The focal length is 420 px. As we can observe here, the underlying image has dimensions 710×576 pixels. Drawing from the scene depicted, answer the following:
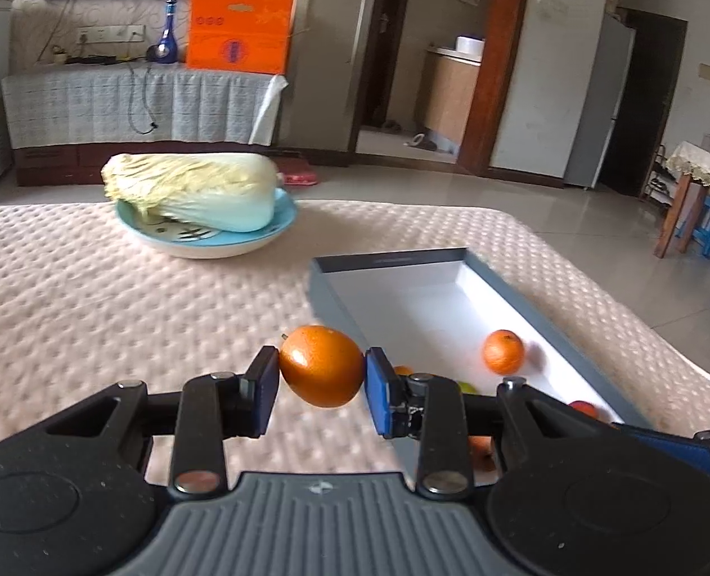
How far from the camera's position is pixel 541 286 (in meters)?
0.482

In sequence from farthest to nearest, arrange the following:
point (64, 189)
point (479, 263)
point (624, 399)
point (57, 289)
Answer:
point (64, 189) → point (479, 263) → point (57, 289) → point (624, 399)

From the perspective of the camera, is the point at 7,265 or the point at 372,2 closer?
the point at 7,265

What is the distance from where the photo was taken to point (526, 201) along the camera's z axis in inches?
99.68

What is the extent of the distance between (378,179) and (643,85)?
10.404 feet

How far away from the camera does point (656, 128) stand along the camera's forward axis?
3103mm

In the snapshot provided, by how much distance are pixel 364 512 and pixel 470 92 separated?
10.548 ft

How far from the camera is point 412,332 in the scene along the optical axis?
0.358 meters

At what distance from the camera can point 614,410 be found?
0.897ft

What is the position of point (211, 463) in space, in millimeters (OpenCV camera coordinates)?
(-24, 31, 65)

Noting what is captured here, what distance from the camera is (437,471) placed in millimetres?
67

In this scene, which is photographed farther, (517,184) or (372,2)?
(517,184)

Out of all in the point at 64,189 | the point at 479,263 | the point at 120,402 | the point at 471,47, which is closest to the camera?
the point at 120,402

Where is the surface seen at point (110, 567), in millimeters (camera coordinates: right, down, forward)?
(-31, 38, 39)

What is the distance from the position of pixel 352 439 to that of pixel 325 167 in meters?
2.131

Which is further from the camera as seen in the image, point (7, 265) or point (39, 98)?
point (39, 98)

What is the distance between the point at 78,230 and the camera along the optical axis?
0.388m

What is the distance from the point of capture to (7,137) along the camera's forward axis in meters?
1.362

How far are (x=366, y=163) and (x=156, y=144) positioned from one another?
4.286 ft

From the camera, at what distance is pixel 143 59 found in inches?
60.13

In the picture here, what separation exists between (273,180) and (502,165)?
2.642m

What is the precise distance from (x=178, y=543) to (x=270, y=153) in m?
2.067

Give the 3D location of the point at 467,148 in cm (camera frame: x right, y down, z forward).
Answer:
(78.8, -94.9, 272.2)
